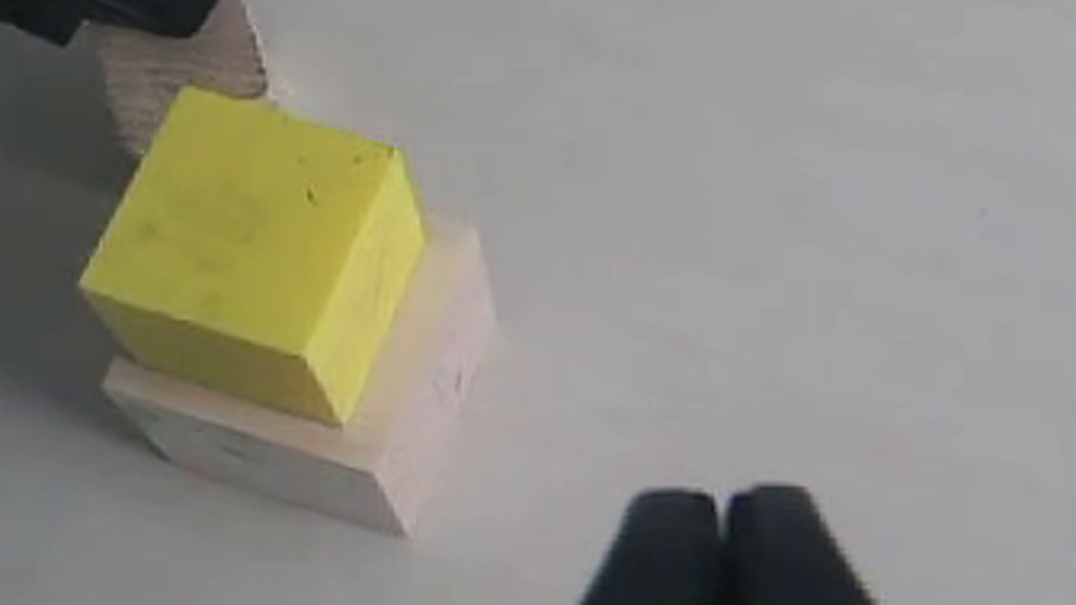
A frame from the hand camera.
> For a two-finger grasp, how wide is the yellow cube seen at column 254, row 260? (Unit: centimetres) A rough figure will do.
8
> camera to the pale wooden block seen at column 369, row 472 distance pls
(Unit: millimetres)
438
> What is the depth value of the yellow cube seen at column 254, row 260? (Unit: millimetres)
395
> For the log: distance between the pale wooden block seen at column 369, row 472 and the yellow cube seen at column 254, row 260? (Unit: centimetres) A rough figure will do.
8
